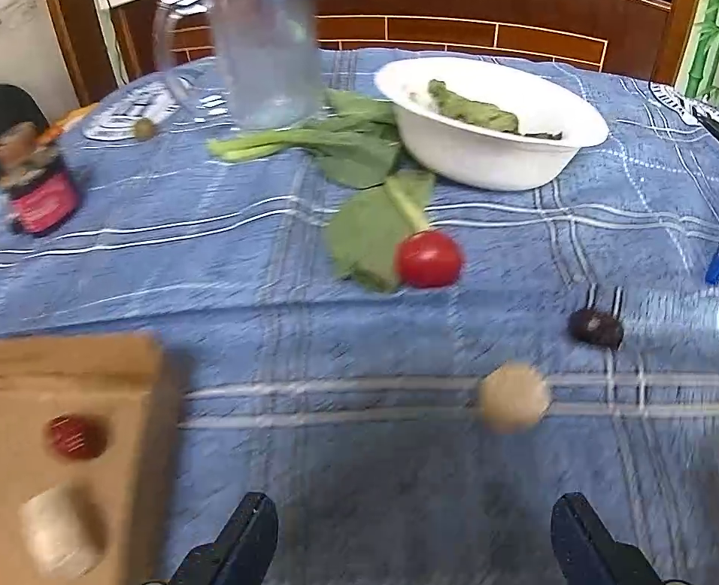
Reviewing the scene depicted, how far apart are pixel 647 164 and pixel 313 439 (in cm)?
32.6

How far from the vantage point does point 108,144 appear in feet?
1.301

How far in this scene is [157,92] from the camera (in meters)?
0.452

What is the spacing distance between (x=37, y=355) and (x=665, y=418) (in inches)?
11.76

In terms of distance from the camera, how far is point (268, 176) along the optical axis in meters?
0.311

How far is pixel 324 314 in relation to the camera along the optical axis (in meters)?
0.221

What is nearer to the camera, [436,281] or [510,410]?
[510,410]

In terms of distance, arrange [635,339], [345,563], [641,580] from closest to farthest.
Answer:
[641,580], [345,563], [635,339]

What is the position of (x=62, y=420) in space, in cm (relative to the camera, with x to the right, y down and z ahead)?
(-14.0, 5.1, 17.6)

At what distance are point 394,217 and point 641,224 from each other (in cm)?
16.1

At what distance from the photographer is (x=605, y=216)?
0.266 meters

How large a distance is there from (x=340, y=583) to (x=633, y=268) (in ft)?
0.739

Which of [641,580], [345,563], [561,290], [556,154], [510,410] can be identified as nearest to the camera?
[641,580]

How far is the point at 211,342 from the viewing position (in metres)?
0.218

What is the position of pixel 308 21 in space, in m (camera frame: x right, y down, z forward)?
(-0.042, -0.199, 0.296)

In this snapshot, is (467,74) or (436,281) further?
(467,74)

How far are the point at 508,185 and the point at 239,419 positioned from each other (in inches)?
8.11

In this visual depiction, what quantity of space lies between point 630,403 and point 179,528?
0.665 feet

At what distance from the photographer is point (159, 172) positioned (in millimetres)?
343

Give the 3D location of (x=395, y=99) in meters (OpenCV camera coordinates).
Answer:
(0.018, -0.111, 0.248)

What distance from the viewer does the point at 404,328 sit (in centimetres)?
21.1

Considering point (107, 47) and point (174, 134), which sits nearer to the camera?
point (174, 134)

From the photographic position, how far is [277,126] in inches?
13.37
